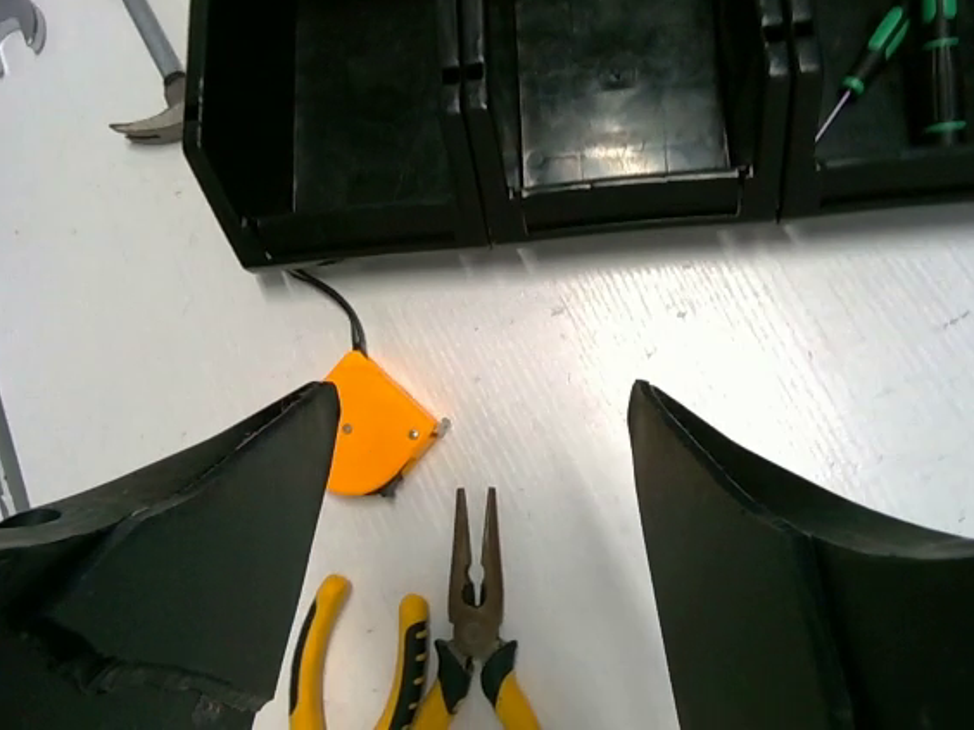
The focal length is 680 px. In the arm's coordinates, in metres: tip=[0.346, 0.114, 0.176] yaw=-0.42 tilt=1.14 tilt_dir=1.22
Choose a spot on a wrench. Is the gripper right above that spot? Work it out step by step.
Wrench: pixel (9, 12)
Spot straight below the gripper: (550, 450)
Offset right in the image: about -0.329 m
Offset up in the image: about 0.264 m
Image right, in the arm's axes = (cos(yaw), sin(yaw)) = (cos(-0.42), sin(-0.42)) = (0.913, -0.408)
Image up, in the arm's axes = (-sin(yaw), cos(yaw)) = (0.408, 0.913)
Move = offset right * image right + offset up * image up = -0.329 * (0.913, -0.408) + 0.264 * (0.408, 0.913) = (-0.193, 0.375) m
Target = tip + move = (0.346, 0.114) + (-0.193, 0.375) = (0.153, 0.489) m
Length of the move = sqrt((-0.193)^2 + 0.375^2) = 0.422 m
Lined up (within 0.02 m)? 0.422 >= 0.02, so no
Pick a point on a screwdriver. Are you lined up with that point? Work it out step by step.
Screwdriver: pixel (886, 38)
Spot straight below the gripper: (550, 450)
Offset right in the image: about 0.155 m
Offset up in the image: about 0.180 m
Image right, in the arm's axes = (cos(yaw), sin(yaw)) = (cos(-0.42), sin(-0.42)) = (0.913, -0.408)
Image up, in the arm's axes = (-sin(yaw), cos(yaw)) = (0.408, 0.913)
Move = offset right * image right + offset up * image up = 0.155 * (0.913, -0.408) + 0.180 * (0.408, 0.913) = (0.215, 0.101) m
Target = tip + move = (0.346, 0.114) + (0.215, 0.101) = (0.561, 0.215) m
Length of the move = sqrt(0.215^2 + 0.101^2) = 0.238 m
Lined up (within 0.02 m)? 0.238 >= 0.02, so no
